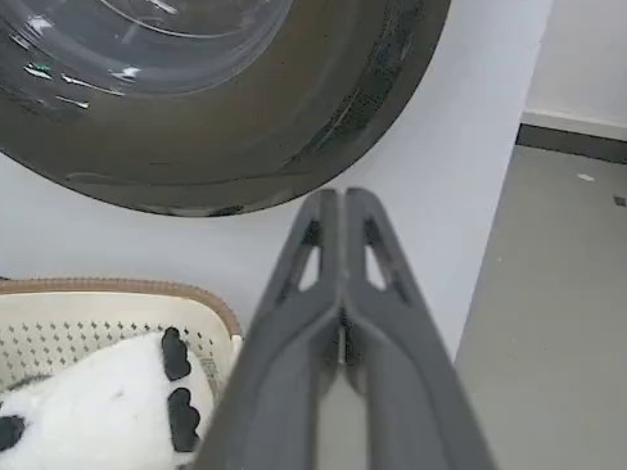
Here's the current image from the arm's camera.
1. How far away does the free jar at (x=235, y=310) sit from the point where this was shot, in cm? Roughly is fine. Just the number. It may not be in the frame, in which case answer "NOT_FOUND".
NOT_FOUND
2. How far does the camera sit from the white washing machine at (x=487, y=102), in cm? Roughly is fine. Just the number. It may not be in the frame, in which case answer "NOT_FOUND".
43
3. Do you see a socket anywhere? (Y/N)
N.
